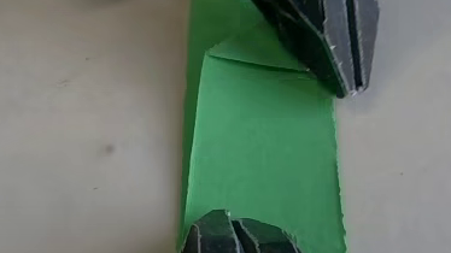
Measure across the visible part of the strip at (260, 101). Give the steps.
Actual size ≈ 3.8 cm
Edge pixels: (185, 99), (334, 104)
Size in the image = √((334 - 185)² + (104 - 99)²) = 149 px
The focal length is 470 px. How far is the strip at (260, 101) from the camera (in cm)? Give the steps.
Depth = focal length · actual size / size in the image = 470 · 3.8 / 149 = 12.0 cm
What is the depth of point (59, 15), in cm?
13.7
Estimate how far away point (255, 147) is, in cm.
11.3
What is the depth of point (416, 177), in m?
0.106
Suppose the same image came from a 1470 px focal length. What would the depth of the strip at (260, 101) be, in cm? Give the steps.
Depth = focal length · actual size / size in the image = 1470 · 3.8 / 149 = 37.5 cm
